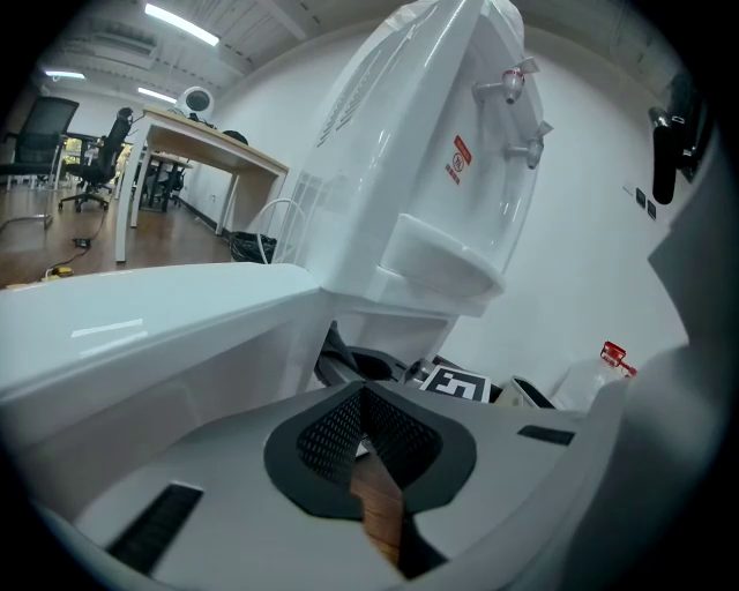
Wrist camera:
<question>Quick one: depth of the point at x=389, y=289 in millimeters? Reply in plain English.</question>
<answer>The z-distance from the camera to the point at x=389, y=289 is 121 millimetres.</answer>
<question>how far away is the point at x=516, y=396 from the point at x=233, y=298
[millimeters] Reply in plain English.</question>
<answer>Straight-line distance, the point at x=233, y=298 to the point at x=516, y=396: 858 millimetres.</answer>
<question>What is the direct line distance between the point at x=298, y=350 and the point at x=509, y=253 in millimeters? Reply in plain English.</question>
<answer>The 3D distance between the point at x=298, y=350 and the point at x=509, y=253 comes to 338 millimetres.</answer>
<question>What's the z-distance of the point at x=233, y=298 from the camera in millimeters? Reply in plain English.</question>
<answer>The depth of the point at x=233, y=298 is 60 millimetres.</answer>
<question>Looking at this photo, what's the depth of the point at x=509, y=253 in millimeters? Reply in plain English.</question>
<answer>The point at x=509, y=253 appears at a camera distance of 245 millimetres.</answer>
